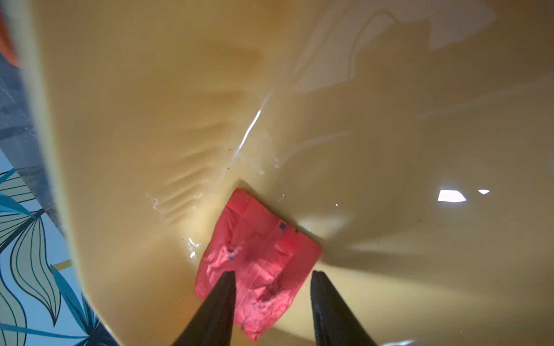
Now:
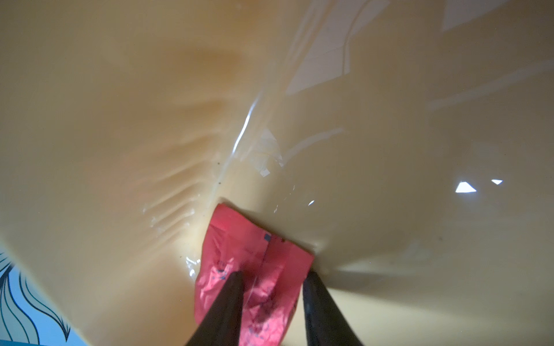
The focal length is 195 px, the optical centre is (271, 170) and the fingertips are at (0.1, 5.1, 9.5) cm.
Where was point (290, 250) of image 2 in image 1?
[301, 241]
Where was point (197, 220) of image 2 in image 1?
[203, 204]
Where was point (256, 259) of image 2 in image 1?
[267, 245]
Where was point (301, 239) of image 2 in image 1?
[311, 229]
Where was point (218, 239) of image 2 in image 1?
[232, 221]
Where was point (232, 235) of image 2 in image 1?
[246, 219]
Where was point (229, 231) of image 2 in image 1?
[244, 215]
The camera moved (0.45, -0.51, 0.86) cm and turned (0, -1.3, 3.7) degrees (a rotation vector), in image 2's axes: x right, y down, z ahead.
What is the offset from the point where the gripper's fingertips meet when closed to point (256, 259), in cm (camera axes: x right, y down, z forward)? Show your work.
Match in image 1: (267, 245)
Lens distortion: small, but non-square pixels can throw off triangulation
Depth by eye: about 8.7 cm
Right of the camera: about -0.7 cm
Down from the camera: about 3.7 cm
Offset = (right, down, depth) - fingertips = (-0.7, 3.7, 8.7) - (0.1, 5.1, 9.5) = (-0.8, -1.4, -0.8) cm
Between the fingers? maybe
